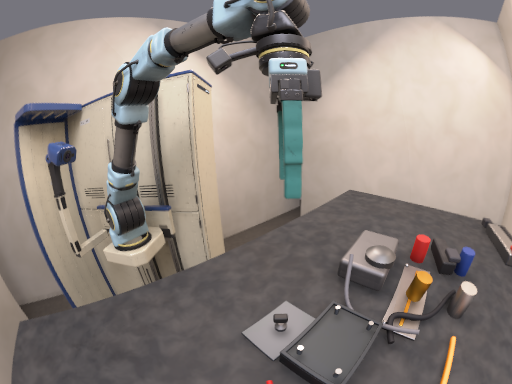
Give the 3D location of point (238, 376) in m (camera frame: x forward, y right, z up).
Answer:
(0.223, -0.029, -0.305)

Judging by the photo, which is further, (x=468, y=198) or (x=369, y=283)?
(x=468, y=198)

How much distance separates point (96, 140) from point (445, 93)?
2.548 meters

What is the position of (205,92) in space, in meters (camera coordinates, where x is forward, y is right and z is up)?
(0.720, -0.207, 0.409)

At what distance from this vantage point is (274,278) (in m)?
0.479

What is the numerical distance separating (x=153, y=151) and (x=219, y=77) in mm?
1691

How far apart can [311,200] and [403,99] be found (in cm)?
169.8

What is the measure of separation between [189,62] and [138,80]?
5.745ft

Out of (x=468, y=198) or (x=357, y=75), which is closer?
(x=468, y=198)

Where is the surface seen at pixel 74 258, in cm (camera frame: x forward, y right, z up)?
(66.6, -93.6, -34.3)

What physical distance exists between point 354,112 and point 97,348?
2439mm

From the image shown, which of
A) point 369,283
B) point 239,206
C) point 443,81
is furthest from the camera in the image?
point 239,206

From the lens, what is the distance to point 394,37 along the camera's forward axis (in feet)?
3.904

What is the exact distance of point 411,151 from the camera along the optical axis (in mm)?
1465

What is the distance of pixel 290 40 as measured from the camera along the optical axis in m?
0.166

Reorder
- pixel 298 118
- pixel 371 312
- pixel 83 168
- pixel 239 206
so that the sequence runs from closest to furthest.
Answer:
pixel 298 118 < pixel 371 312 < pixel 83 168 < pixel 239 206

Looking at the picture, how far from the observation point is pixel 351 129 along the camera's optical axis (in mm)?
1914

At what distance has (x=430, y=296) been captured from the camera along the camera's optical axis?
0.994 ft

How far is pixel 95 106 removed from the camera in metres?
0.602

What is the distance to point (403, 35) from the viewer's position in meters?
1.109

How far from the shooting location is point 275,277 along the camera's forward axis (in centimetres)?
48.3

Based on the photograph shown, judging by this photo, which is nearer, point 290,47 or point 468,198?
point 290,47

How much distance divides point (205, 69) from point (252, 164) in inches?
50.13
